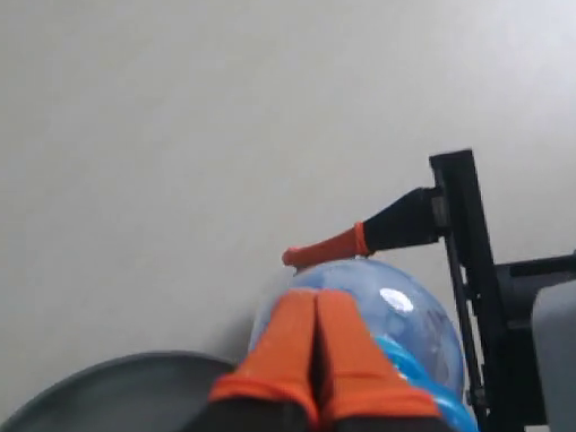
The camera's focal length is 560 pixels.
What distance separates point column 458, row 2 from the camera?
0.528m.
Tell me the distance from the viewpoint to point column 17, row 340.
Around 0.393m.
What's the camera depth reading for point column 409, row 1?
Around 0.523m.
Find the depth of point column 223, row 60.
0.485m or so.
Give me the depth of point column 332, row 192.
It's about 0.446m away.
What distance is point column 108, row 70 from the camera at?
0.474m.
